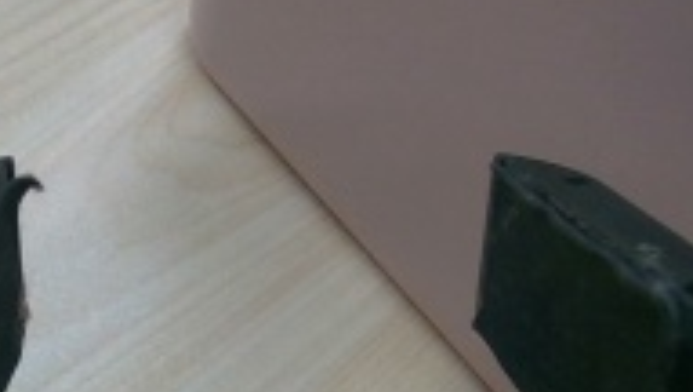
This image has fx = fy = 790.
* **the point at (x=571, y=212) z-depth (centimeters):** 8.9
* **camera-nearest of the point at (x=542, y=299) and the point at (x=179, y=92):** point at (x=542, y=299)
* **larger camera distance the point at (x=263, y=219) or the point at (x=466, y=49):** point at (x=263, y=219)
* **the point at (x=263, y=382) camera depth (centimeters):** 18.0
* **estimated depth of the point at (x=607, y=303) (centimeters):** 8.2
